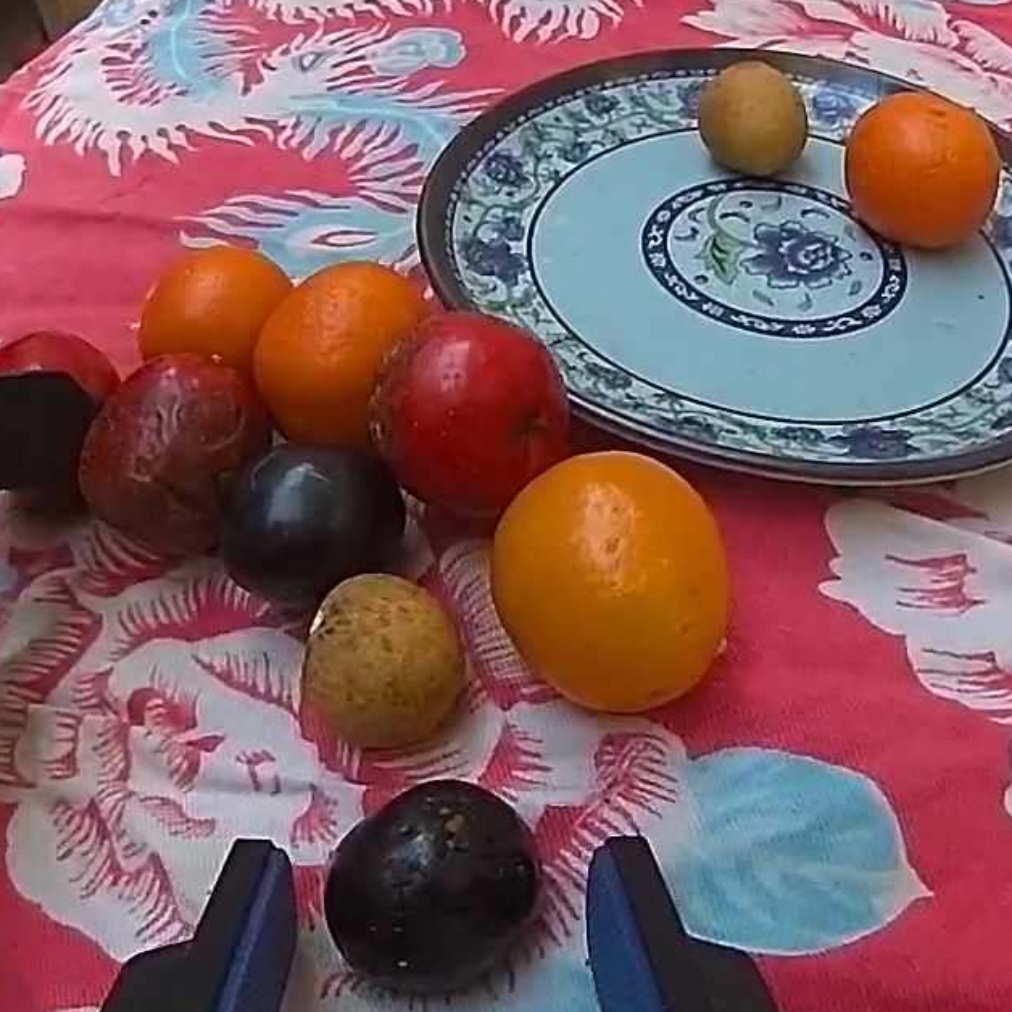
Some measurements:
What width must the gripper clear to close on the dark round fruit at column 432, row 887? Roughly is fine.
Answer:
About 28 mm.
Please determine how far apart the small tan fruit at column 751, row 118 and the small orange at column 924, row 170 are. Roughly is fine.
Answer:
About 42 mm.
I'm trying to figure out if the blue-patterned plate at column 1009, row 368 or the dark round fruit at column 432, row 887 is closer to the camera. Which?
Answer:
The dark round fruit.
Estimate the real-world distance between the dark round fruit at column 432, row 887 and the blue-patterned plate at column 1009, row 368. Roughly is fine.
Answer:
About 144 mm.
